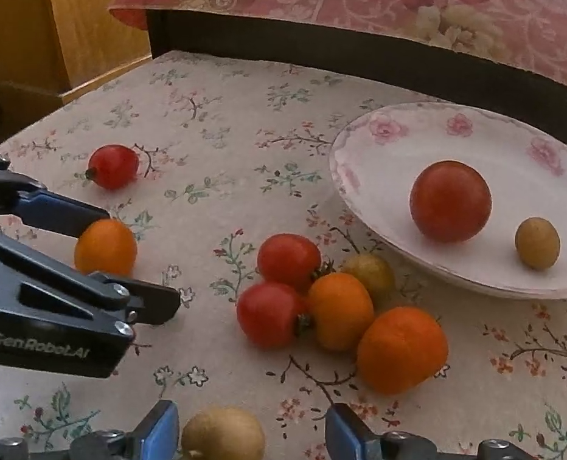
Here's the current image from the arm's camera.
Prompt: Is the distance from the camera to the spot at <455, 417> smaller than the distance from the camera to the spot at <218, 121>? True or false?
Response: True.

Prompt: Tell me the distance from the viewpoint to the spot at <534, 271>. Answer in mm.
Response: 213 mm.

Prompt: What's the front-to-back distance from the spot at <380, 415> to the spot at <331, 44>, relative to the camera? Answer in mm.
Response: 238 mm.

